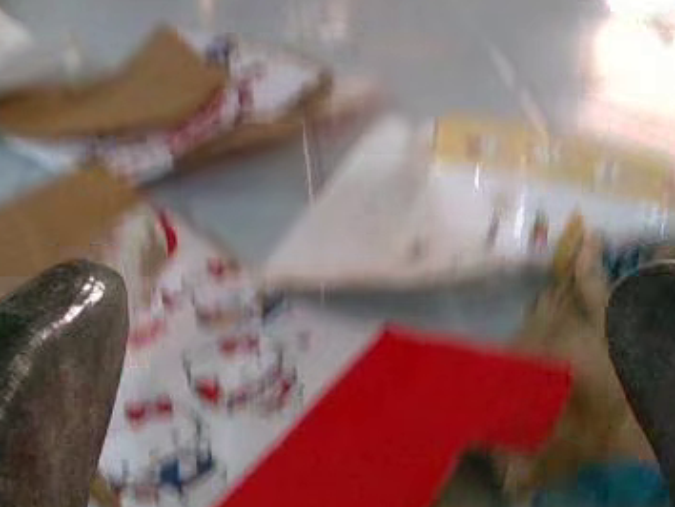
quick check: pixel 98,199 or pixel 90,332 closer to cam?
=> Pixel 90,332
how much farther is pixel 21,12 compared to pixel 567,183
Measure in millimeters. Roughly is fine.
=> 178 millimeters
how far apart pixel 567,183 and pixel 90,332
Measure in millimeters. Roughly is fine.
=> 199 millimeters
Tell me the distance between the camera and pixel 37,63. Measure in millimeters. Roughly is fine.
=> 309 millimeters
What's the distance between pixel 98,199 and pixel 29,60, in millimeters? Roughly is fine.
=> 97 millimeters
How far does the camera sit from pixel 29,60, in millimeters? Roughly is fine.
=> 308 millimeters
